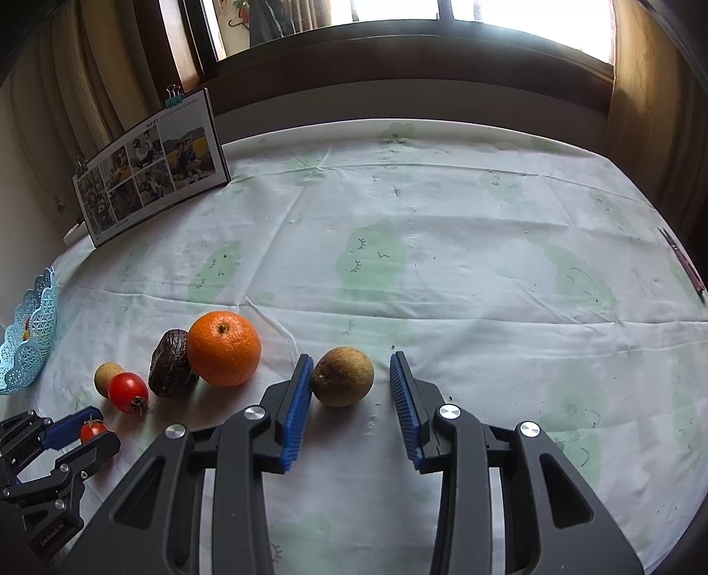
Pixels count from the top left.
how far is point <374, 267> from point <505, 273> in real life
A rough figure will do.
approx. 9 cm
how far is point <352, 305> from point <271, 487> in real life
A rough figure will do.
approx. 11 cm
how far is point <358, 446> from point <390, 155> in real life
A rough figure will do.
approx. 28 cm
